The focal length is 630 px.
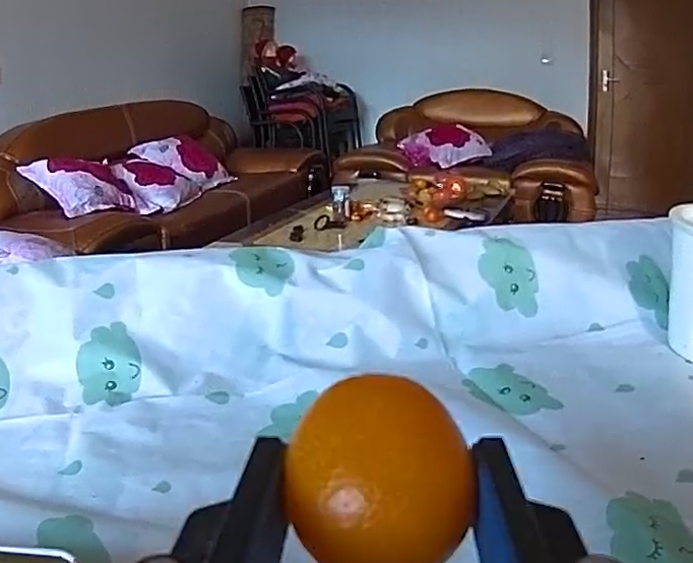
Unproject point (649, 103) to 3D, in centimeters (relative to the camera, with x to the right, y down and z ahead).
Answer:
(209.8, -126.2, 384.5)

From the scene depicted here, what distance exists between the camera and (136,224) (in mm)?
2285

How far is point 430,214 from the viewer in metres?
2.122

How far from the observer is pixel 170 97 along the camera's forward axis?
149.14 inches

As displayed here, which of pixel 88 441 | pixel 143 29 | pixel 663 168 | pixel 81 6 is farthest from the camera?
pixel 663 168

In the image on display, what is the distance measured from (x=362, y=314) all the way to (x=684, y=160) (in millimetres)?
4292

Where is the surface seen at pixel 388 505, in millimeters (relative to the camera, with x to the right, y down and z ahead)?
(7, 37, 98)

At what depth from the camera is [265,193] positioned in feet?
10.198

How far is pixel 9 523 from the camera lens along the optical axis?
23.5cm

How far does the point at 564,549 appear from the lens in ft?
0.273

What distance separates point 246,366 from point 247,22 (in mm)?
4678

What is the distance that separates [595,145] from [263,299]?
4178mm

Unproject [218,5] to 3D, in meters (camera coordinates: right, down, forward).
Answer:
(-0.947, -2.014, 4.169)

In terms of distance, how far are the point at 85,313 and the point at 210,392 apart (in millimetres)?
103

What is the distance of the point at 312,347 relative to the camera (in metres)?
0.398

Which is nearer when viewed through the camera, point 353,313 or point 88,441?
point 88,441

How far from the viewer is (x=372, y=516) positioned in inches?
3.83

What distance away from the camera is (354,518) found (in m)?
0.097

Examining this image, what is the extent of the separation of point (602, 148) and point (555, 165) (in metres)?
1.019

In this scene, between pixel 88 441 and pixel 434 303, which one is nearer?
pixel 88 441

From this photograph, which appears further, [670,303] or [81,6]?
[81,6]

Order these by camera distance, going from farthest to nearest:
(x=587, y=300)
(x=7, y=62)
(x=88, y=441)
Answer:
(x=7, y=62) → (x=587, y=300) → (x=88, y=441)

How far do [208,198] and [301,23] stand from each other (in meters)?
2.245
